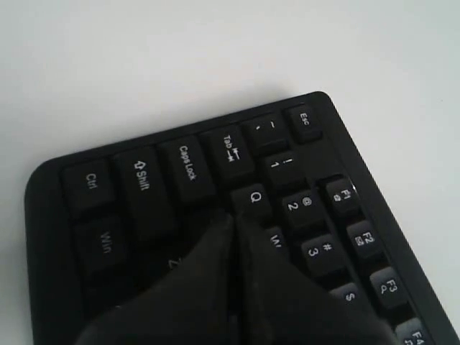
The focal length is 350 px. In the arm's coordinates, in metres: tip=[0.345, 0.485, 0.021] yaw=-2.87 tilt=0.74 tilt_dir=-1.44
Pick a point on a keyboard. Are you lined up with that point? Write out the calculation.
Keyboard: pixel (113, 210)
Spot straight below the gripper: (222, 264)
Offset right in the picture ≈ -0.044 m
Offset up in the picture ≈ 0.017 m
Picture right, in the arm's axes = (cos(yaw), sin(yaw)) = (cos(-2.87), sin(-2.87)) = (-0.963, -0.268)
Picture up, in the arm's axes = (-sin(yaw), cos(yaw)) = (0.268, -0.963)
Move = offset right * picture right + offset up * picture up = -0.044 * (-0.963, -0.268) + 0.017 * (0.268, -0.963) = (0.047, -0.005) m
New position = tip + move = (0.345, 0.485) + (0.047, -0.005) = (0.392, 0.480) m
Distance to move = sqrt(0.047^2 + (-0.005)^2) = 0.047 m
Lined up (within 0.02 m)? 0.047 >= 0.02, so no
